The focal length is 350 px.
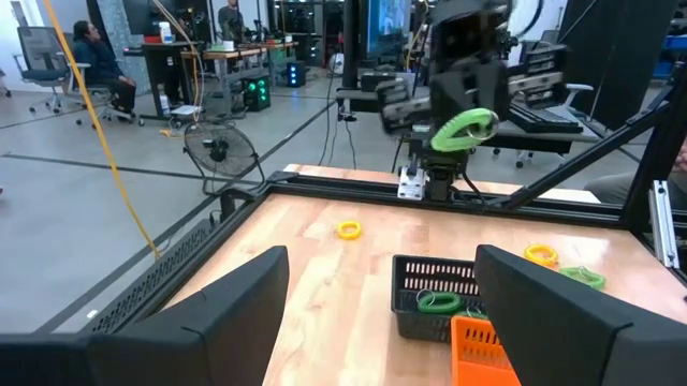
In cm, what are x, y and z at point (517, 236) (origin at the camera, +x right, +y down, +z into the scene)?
(31.3, 7.3, 63.1)

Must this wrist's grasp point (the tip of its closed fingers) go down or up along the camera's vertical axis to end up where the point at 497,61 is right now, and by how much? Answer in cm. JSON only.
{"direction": "up", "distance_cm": 15.0}

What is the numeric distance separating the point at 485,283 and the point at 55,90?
6576mm

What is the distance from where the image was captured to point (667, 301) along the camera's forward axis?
0.483 m

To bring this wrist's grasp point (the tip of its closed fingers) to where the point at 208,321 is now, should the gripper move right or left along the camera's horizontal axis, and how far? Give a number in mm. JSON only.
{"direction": "left", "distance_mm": 35}

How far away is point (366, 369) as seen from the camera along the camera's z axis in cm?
38.4

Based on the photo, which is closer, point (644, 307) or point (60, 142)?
point (644, 307)

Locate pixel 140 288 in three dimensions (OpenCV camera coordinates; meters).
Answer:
(-0.294, 0.132, 0.491)

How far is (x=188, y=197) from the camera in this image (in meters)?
2.595

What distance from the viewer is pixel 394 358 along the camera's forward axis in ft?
1.305

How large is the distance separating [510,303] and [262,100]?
5155 millimetres

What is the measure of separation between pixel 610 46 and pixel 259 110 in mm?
4085

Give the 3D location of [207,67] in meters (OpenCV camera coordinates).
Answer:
(-1.770, -1.655, 4.416)

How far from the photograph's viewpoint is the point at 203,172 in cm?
282.8

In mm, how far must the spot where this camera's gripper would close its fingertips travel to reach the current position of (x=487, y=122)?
260

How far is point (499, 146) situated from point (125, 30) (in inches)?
176.42

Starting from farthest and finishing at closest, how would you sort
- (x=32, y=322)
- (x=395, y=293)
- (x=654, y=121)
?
(x=32, y=322), (x=654, y=121), (x=395, y=293)

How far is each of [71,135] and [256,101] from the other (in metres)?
2.197

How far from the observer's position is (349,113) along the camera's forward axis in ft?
3.958

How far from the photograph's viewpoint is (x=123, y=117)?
4.351 m

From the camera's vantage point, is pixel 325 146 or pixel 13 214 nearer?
pixel 13 214

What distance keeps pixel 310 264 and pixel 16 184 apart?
11.142 feet

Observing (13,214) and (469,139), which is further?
(13,214)

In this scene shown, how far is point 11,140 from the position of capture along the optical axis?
3.689 m

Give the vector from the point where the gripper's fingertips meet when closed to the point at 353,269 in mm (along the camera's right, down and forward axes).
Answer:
(1, 95, 432)

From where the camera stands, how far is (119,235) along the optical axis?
2138 millimetres

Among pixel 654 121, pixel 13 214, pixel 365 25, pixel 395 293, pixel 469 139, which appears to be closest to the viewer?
pixel 469 139
